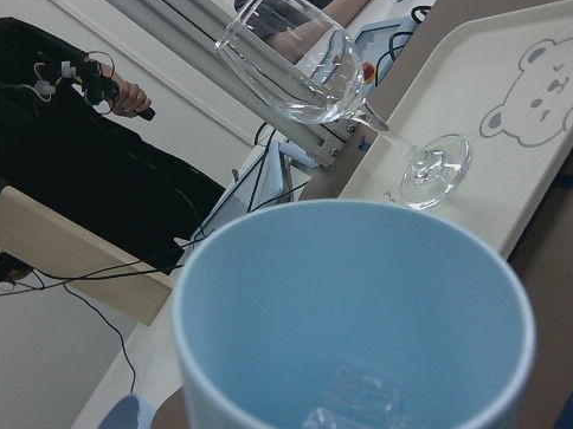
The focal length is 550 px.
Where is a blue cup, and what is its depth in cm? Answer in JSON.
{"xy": [323, 313], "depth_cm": 17.8}
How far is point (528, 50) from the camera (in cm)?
43.3
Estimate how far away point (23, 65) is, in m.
1.22
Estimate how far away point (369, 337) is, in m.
0.18
